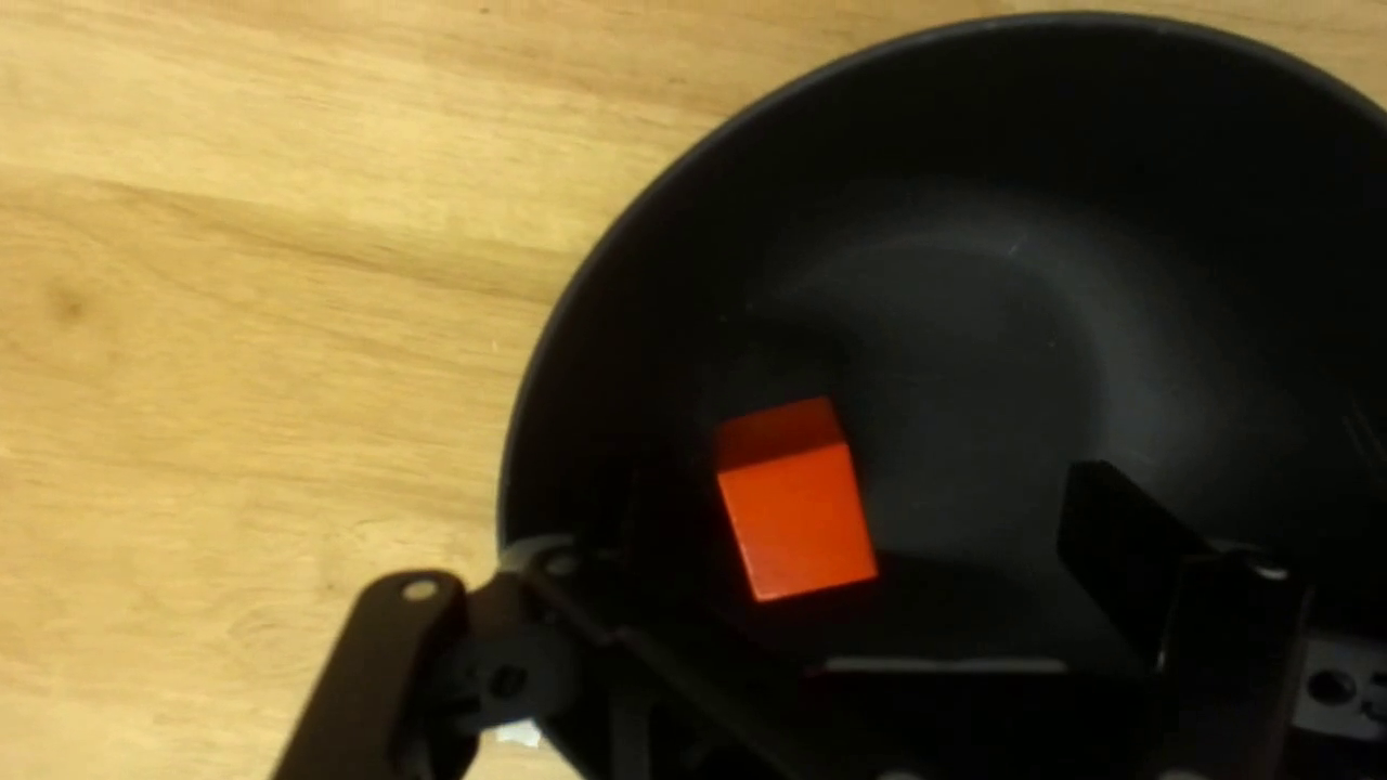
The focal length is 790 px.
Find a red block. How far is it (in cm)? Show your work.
Location: (800, 519)
Edges: (770, 408), (813, 592)
Size in the image = sqrt((813 - 770)**2 + (592 - 408)**2) = 189 px
True size ~ 4.3 cm
Distance = focal length * true size / size in the image = 790 * 4.3 / 189 = 18.0 cm
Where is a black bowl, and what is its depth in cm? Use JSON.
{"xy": [943, 324], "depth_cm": 18.6}
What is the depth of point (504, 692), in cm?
11.4
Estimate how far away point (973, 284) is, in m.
0.183
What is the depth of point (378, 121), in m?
0.180
